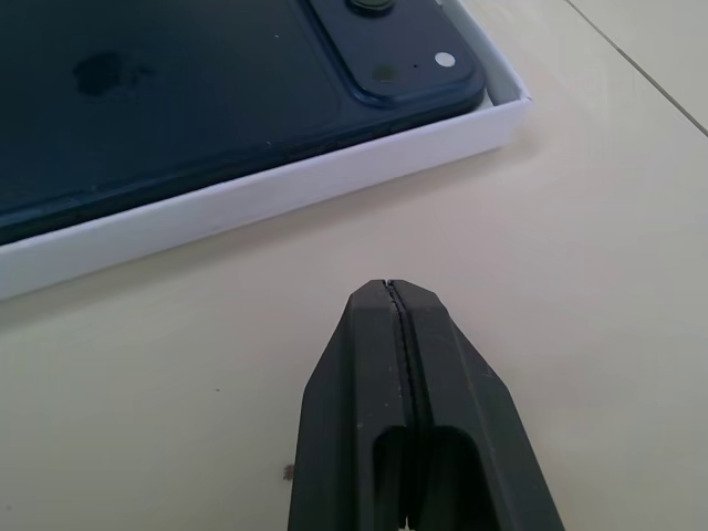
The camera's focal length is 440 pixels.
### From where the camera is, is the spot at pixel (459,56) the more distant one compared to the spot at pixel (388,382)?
Yes

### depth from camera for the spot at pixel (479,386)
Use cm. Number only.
6.5

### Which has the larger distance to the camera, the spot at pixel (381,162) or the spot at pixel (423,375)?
spot at pixel (381,162)

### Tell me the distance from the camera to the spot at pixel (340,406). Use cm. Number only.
6.1

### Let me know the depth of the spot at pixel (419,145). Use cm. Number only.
12.8

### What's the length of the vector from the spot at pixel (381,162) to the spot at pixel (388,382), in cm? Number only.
8.0

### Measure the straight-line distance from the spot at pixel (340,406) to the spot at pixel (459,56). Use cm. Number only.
11.6

